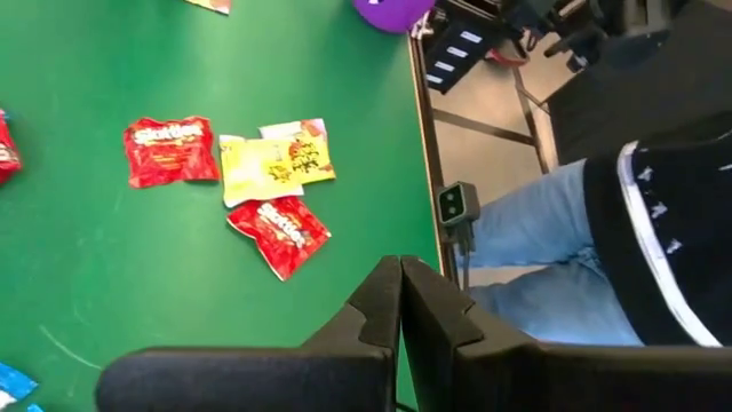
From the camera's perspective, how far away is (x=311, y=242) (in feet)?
1.26

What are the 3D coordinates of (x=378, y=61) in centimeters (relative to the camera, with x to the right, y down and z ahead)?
(1.4, -21.9, 54.6)

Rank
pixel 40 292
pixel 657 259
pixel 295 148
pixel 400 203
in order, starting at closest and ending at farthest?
pixel 40 292 < pixel 295 148 < pixel 400 203 < pixel 657 259

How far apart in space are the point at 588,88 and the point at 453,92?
761mm

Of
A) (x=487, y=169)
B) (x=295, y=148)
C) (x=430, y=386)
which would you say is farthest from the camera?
(x=487, y=169)

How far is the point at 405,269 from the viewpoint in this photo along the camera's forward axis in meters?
0.09

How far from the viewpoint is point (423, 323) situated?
7.7 centimetres

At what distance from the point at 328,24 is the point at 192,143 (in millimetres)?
285

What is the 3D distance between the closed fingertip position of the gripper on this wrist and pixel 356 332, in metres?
0.05

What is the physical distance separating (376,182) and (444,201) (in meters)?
0.09

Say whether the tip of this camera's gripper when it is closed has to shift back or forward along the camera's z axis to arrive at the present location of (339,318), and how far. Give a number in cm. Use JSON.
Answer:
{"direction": "back", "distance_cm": 4.2}

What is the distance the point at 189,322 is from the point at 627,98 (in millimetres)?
2172

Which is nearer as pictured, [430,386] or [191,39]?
[430,386]

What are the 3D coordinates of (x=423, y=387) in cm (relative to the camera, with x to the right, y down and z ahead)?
(1.2, 3.8, 7.9)

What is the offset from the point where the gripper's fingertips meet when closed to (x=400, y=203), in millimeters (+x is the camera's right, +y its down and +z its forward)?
(30, -27, 355)

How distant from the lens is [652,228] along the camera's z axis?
22.08 inches

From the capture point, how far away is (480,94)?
2105 mm

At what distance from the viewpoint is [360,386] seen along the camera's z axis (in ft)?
0.12

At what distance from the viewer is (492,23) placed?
71.2cm

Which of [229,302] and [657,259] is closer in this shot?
[229,302]

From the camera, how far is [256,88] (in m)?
0.43

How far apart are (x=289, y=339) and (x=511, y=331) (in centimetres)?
31.3

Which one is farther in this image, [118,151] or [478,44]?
[478,44]

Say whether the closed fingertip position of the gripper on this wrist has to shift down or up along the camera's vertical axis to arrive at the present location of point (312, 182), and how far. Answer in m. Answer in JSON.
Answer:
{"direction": "up", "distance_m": 0.049}

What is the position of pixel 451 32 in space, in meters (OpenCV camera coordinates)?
(0.162, -0.345, 0.720)

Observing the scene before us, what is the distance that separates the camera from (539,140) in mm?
2215

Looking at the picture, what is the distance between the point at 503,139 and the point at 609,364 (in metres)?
2.19
